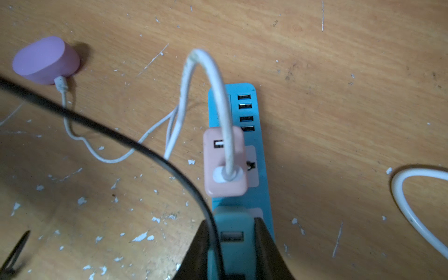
Q: Depth of the blue power strip near (x=257, y=135) from the viewer?
(1) 14.1 centimeters (2) 24.8 centimeters (3) 8.1 centimeters
A: 1
Q: Distance of the spot at pixel (x=280, y=226) from the lens?
(1) 15.2 centimeters (2) 33.2 centimeters
A: 1
Q: Quick check: how far is the blue power strip near (x=257, y=135) from the purple headset case near (x=46, y=60)?
(1) 25.1 centimeters (2) 43.2 centimeters
A: 1
Q: Tell me which of the teal adapter near (x=232, y=244) and the purple headset case near (x=46, y=60) sits nearer to the lens.
(1) the purple headset case (2) the teal adapter
A: 2
